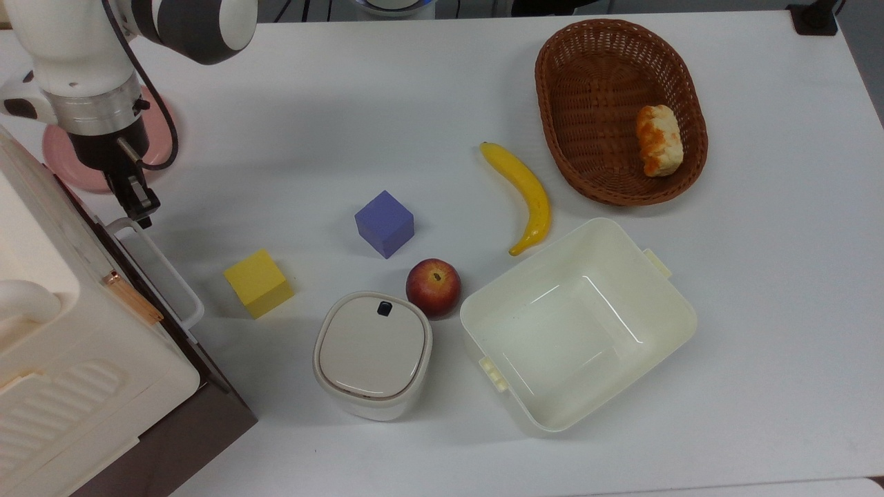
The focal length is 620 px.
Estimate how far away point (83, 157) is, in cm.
63.9
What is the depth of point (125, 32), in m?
0.60
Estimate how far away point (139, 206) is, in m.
0.68
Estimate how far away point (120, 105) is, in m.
0.60
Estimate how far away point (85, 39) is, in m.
0.53
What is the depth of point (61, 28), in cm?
51.6
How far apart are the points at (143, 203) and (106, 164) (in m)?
0.06
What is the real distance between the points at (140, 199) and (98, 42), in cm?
18.8
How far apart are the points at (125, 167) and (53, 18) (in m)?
0.18
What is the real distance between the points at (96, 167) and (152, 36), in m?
0.15
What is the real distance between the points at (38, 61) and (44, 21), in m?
0.05
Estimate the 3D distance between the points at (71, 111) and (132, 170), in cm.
9.7
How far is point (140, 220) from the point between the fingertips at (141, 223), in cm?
2.6
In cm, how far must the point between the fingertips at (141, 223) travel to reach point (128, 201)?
6.2
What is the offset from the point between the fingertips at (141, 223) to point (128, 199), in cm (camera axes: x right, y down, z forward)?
1.4, -2.6, -6.1
